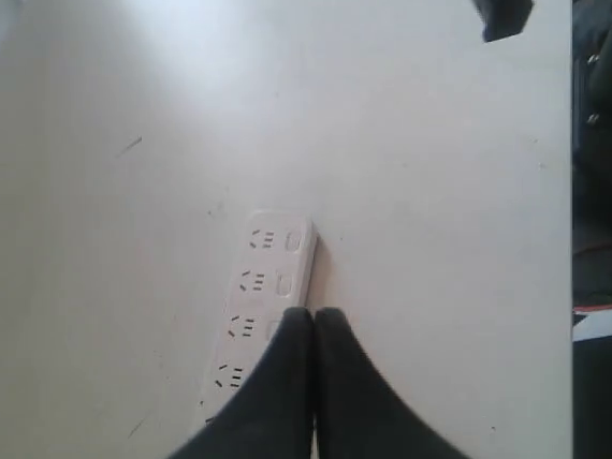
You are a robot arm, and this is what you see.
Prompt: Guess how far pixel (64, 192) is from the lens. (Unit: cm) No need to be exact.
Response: Around 62 centimetres.

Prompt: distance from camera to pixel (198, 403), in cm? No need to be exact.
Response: Around 45 centimetres.

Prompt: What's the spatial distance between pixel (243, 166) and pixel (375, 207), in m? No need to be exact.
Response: Around 0.16 metres.

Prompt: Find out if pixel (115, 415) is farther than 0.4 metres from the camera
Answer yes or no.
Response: Yes.

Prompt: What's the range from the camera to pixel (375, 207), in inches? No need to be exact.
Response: Around 21 inches.

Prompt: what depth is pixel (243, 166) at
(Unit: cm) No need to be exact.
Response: Around 58 centimetres.

